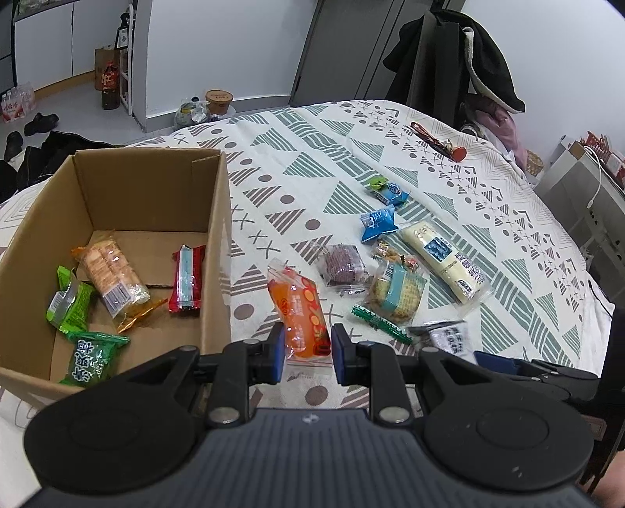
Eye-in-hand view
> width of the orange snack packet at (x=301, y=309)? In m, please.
0.023 metres.
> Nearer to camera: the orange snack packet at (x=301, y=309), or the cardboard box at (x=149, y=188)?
The orange snack packet.
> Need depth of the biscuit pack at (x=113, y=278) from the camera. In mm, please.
199 millimetres.
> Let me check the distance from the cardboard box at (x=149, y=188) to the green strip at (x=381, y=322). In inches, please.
9.7 inches.
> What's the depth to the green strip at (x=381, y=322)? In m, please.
0.255 metres.
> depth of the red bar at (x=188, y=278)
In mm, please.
224 millimetres.
